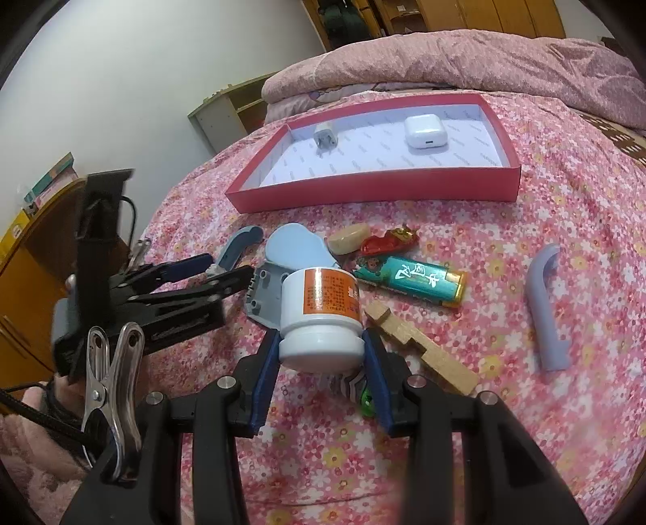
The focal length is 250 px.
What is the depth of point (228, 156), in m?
0.49
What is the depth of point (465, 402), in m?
0.07
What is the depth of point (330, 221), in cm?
20.6
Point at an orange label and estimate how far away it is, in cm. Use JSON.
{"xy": [330, 290], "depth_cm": 11.2}
